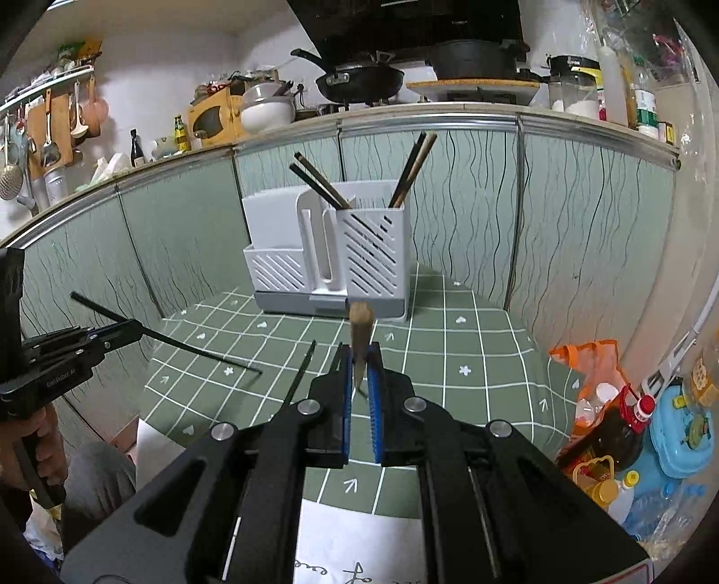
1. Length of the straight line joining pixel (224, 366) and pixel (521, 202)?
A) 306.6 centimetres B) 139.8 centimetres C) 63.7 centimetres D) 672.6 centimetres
C
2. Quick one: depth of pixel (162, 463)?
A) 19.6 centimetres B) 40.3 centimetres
A
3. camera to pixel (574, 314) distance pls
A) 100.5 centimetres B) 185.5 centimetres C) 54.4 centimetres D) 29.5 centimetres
C
